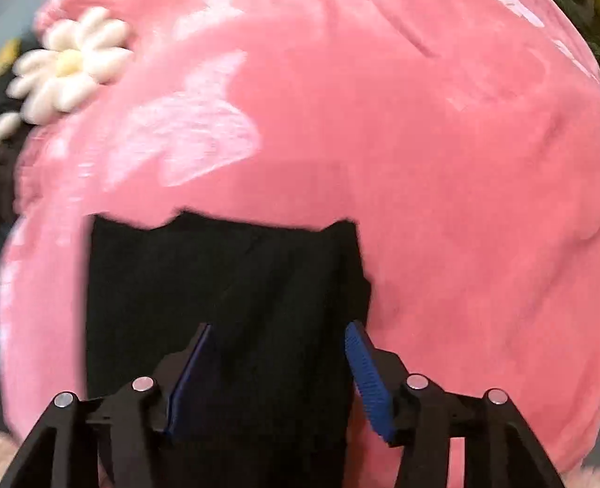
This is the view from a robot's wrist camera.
| line length pixel (342, 407) to pixel (131, 397) (inches) | 5 |
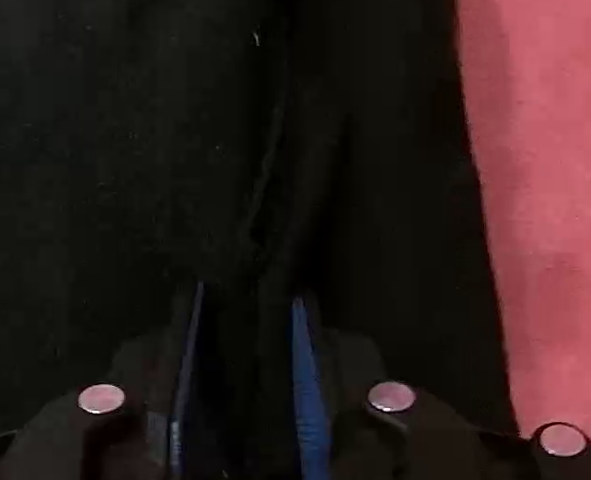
| line length pixel (552, 211) to pixel (531, 0) (inches) | 3 |
